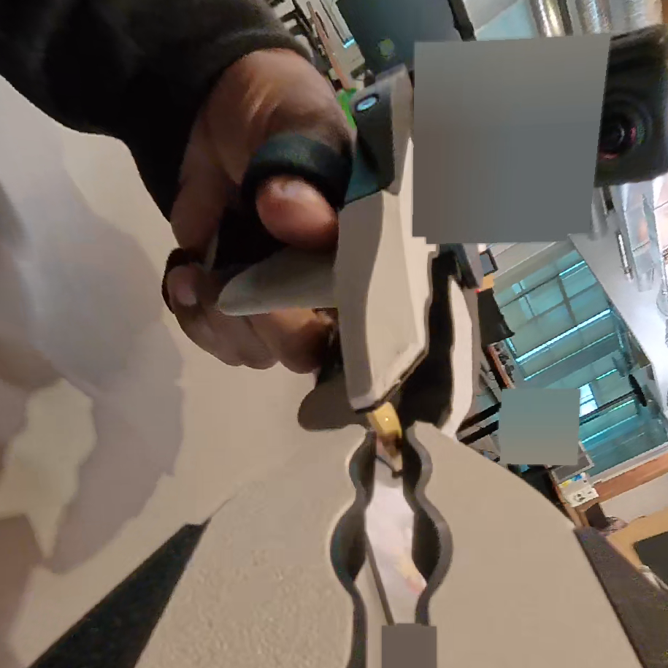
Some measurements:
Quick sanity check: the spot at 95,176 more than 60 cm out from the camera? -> No.
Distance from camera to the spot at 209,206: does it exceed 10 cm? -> Yes.
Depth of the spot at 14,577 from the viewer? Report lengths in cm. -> 16.4
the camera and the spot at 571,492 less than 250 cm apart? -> No.
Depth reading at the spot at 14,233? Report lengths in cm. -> 26.3
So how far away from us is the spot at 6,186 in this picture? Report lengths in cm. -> 27.8
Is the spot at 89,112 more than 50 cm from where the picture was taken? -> No.
